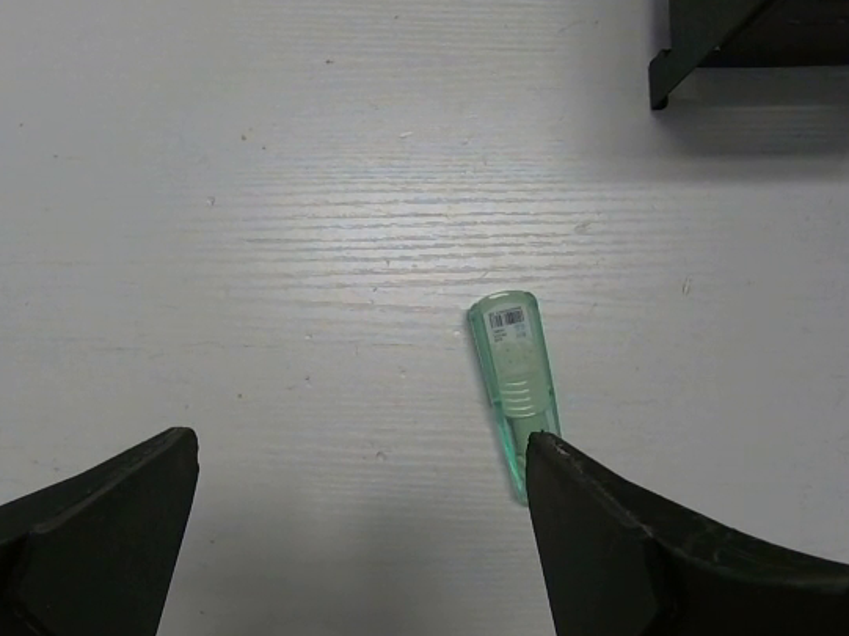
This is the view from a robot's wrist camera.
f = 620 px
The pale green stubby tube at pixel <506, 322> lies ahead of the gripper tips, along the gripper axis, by 8.4 centimetres.
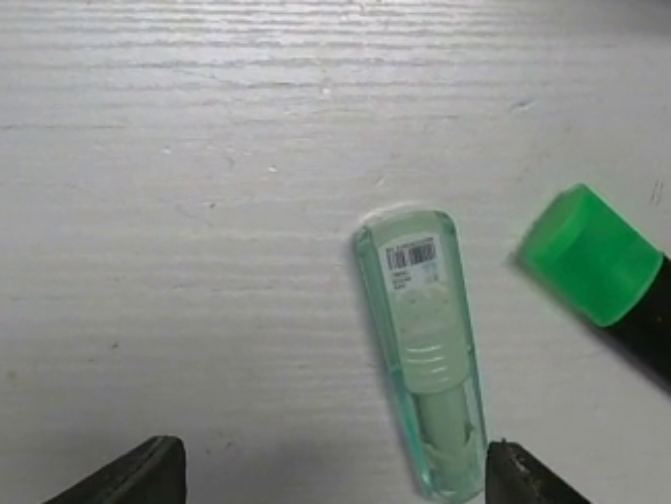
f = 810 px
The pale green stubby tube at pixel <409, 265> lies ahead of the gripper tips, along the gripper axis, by 7.4 centimetres.
